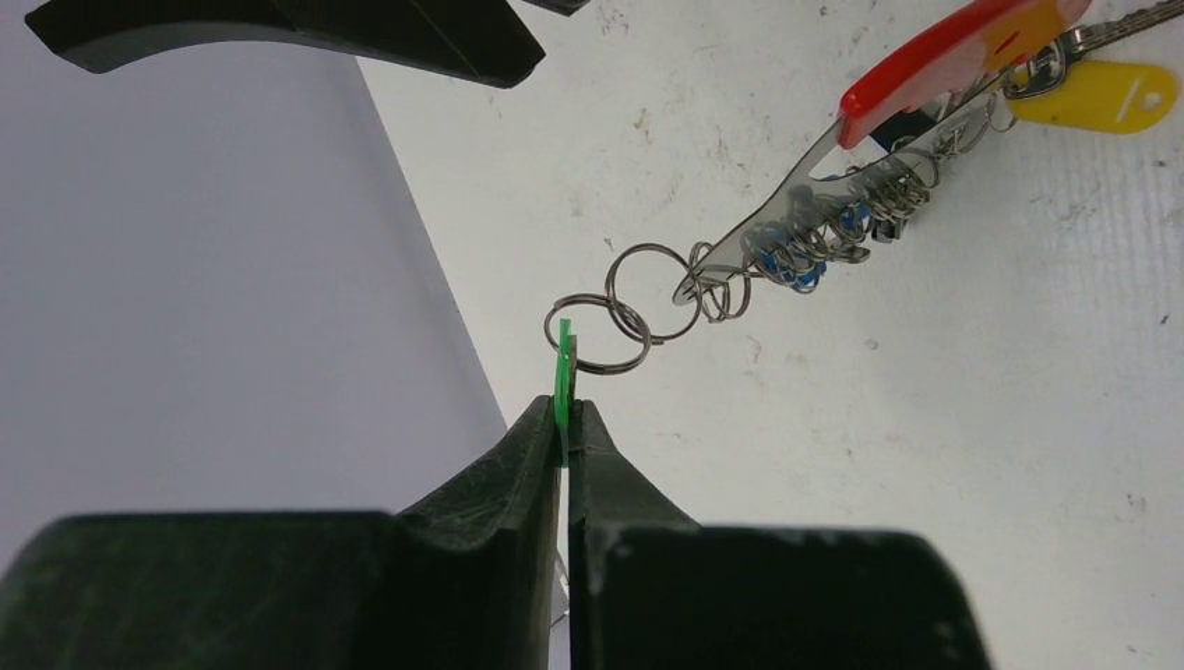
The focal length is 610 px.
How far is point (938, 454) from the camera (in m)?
0.322
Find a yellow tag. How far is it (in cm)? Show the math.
Position in the image: (1116, 97)
Endpoints: (1089, 130), (1095, 62)
Apparent span = sqrt((1095 - 1089)^2 + (130 - 62)^2) = 68 px
True span ≈ 2.3 cm
Distance = focal length * true span / apparent span = 610 * 2.3 / 68 = 20.6 cm
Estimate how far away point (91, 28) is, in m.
0.146
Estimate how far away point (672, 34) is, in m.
0.333
